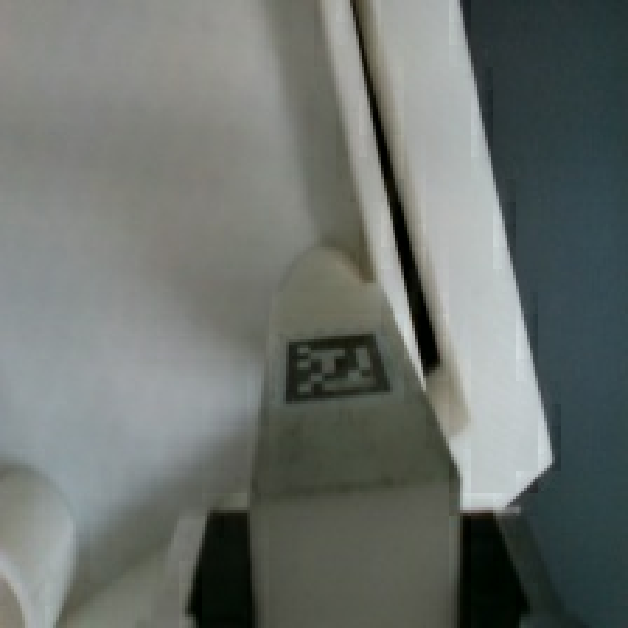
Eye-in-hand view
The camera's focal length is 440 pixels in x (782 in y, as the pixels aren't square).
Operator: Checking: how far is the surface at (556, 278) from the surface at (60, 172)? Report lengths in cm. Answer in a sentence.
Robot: A straight line from the surface at (556, 278) to the surface at (60, 172) would be 16.5 centimetres long.
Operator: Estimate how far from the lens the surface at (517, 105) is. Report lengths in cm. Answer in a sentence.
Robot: The z-distance from the camera to the surface at (517, 105) is 14.4 centimetres.
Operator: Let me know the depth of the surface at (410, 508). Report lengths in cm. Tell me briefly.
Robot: The surface at (410, 508) is at a depth of 6.5 centimetres.
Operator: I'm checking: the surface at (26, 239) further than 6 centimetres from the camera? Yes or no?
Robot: yes
